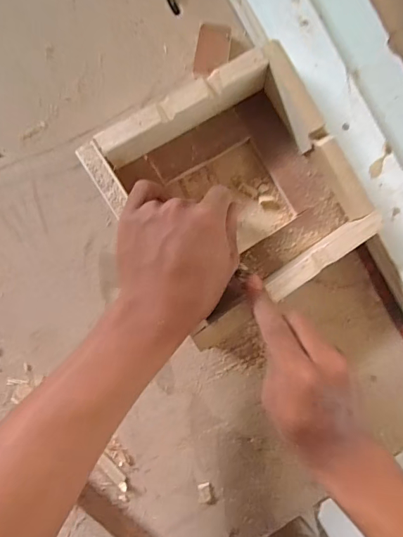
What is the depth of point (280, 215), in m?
0.340
